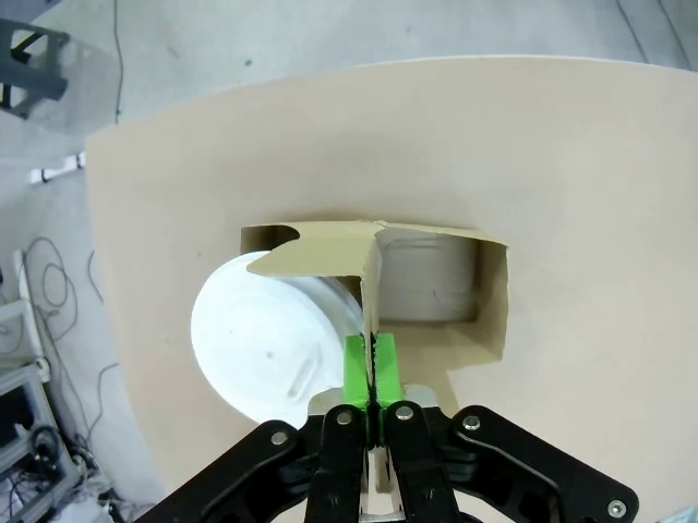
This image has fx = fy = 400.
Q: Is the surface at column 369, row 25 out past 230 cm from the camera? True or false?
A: false
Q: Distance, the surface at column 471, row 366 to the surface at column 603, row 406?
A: approx. 16.8 cm
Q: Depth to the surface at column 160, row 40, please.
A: approx. 117.2 cm
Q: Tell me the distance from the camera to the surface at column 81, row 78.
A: approx. 122.0 cm
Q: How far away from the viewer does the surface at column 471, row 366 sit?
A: approx. 34.8 cm
